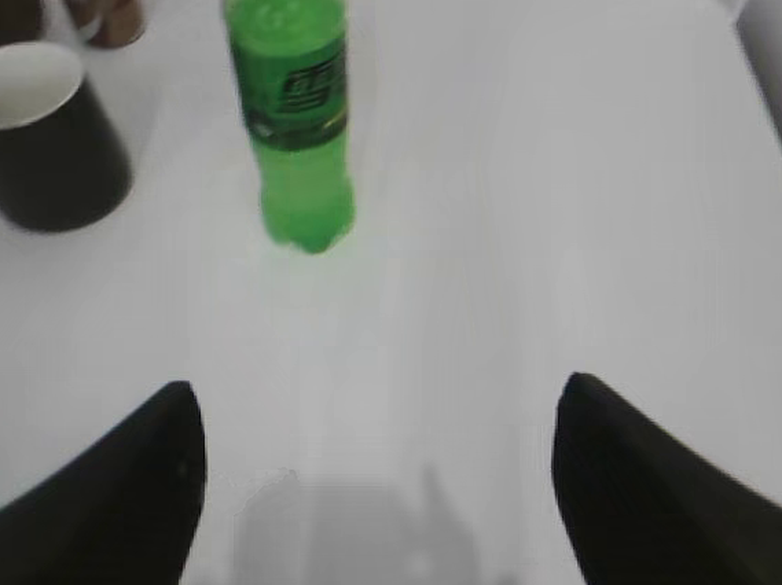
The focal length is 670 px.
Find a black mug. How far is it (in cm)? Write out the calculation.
Pixel: (47, 151)
Endpoints: (39, 43), (39, 230)
Span in the image = 230 - 43 = 187 px
Physical span ~ 11.8 cm
Distance from the camera = focal length * physical span / span in the image = 670 * 11.8 / 187 = 42.3 cm
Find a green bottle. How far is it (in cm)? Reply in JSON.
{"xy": [285, 28], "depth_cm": 28.4}
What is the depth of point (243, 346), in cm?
39.4
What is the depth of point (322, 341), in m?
0.40
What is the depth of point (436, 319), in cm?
40.2
